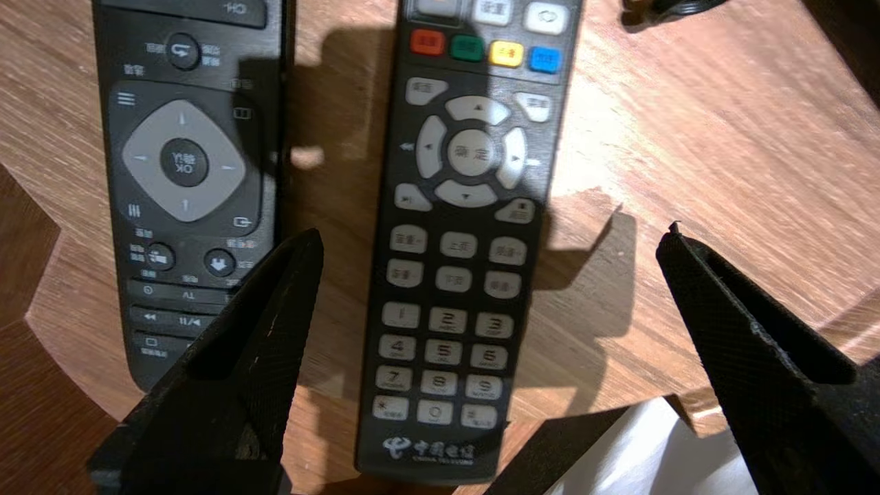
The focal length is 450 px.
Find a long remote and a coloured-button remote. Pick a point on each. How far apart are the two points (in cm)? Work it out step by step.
Long remote: pixel (183, 166), depth ≈ 11.9 cm
Coloured-button remote: pixel (454, 275), depth ≈ 13.0 cm
Gap across the image ≈ 7.9 cm
Depth gap = 13.0 − 11.9 = 1.1 cm
Distance = √(gap across the image² + depth gap²) = √(7.9² + 1.1²) = 8.0 cm
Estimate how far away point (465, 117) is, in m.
0.120
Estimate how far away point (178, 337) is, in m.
0.136
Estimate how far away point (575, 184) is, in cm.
14.2
